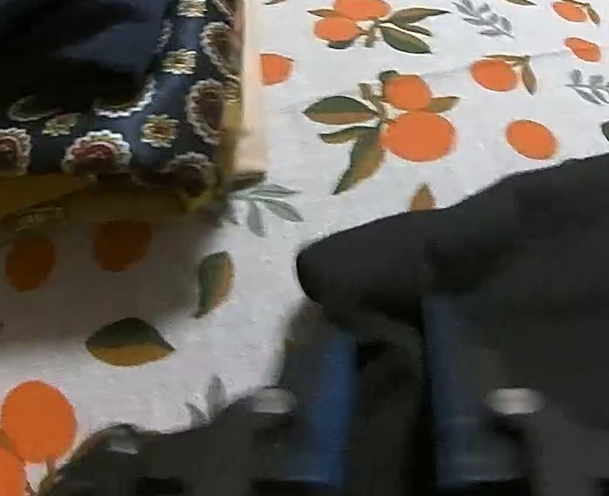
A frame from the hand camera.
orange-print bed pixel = (479,35)
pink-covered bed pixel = No pink-covered bed in this image.
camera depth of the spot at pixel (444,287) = 4.6in.
